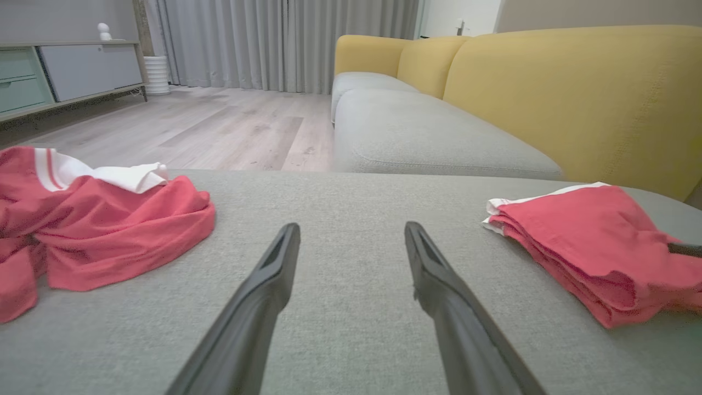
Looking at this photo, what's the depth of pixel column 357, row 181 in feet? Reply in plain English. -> Seen from the camera, pixel column 357, row 181 lies at a depth of 1.3 ft.
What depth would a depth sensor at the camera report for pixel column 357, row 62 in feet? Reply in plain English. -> The scene depth at pixel column 357, row 62 is 8.4 ft.
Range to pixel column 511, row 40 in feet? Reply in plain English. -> The distance from the camera to pixel column 511, row 40 comes out to 3.3 ft.
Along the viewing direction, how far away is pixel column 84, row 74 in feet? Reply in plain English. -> From the lens, pixel column 84, row 74 is about 5.6 ft away.
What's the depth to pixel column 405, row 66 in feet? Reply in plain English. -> By my estimate, pixel column 405, row 66 is 7.5 ft from the camera.
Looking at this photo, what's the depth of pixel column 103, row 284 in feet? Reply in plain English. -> The depth of pixel column 103, row 284 is 0.6 ft.
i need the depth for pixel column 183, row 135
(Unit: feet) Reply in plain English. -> The z-distance from the camera to pixel column 183, row 135 is 5.4 ft.
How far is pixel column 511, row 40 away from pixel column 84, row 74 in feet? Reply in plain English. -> A string stretched from pixel column 511, row 40 to pixel column 84, row 74 would measure 8.3 ft.
